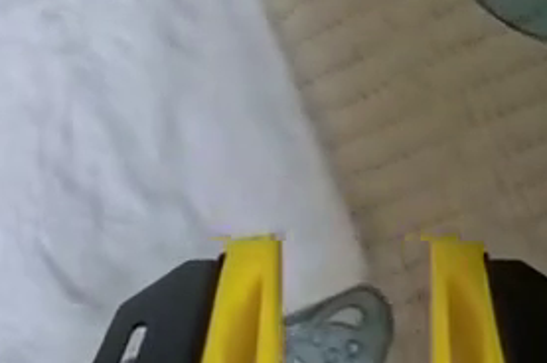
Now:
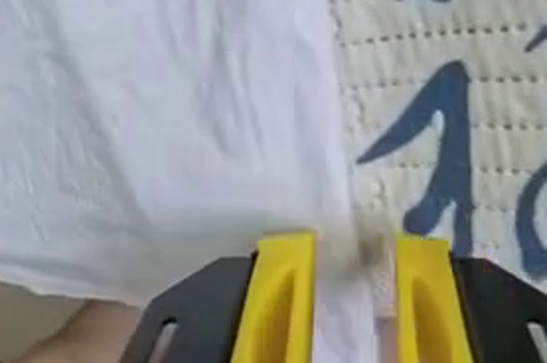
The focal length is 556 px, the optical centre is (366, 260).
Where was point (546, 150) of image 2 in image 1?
out of view
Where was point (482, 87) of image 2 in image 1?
out of view
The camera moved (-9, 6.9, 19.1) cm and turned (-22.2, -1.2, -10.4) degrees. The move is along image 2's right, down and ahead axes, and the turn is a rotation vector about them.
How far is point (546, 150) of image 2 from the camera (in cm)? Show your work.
Same point in image 1: out of view, so can't triangulate
Depth by eye ≈ 16.6 cm
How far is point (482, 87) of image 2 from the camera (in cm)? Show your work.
Same point in image 1: out of view, so can't triangulate
Depth by eye ≈ 16.5 cm
